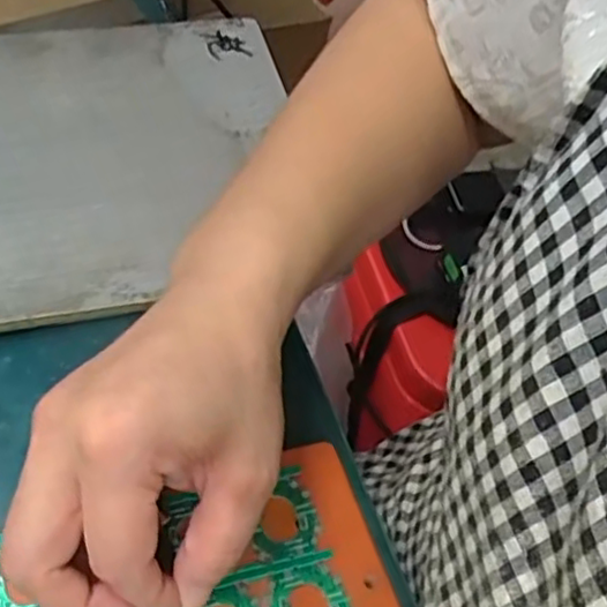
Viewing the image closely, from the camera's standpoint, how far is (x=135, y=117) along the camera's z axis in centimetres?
44.2

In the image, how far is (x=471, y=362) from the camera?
23.8 centimetres

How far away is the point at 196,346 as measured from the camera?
241 millimetres

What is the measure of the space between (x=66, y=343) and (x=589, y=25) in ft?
0.805

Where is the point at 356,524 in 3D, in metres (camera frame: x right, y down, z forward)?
(0.022, 0.092, 0.301)

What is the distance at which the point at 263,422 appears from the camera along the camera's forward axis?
0.245 metres

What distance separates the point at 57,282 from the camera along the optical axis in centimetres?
36.2

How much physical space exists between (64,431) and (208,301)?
6.9cm

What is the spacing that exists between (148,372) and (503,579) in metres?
0.121

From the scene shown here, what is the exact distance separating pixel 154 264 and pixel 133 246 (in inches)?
0.60

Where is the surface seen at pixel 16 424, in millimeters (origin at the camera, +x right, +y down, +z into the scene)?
(-130, 54, 320)

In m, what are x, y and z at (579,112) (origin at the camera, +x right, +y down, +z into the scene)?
(0.074, -0.049, 0.226)

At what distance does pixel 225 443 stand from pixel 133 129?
25.6cm

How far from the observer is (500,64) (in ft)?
1.105

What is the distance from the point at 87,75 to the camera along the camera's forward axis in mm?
451

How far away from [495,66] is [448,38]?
0.029 m

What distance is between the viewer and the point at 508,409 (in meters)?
0.211

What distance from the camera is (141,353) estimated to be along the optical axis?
23.7cm
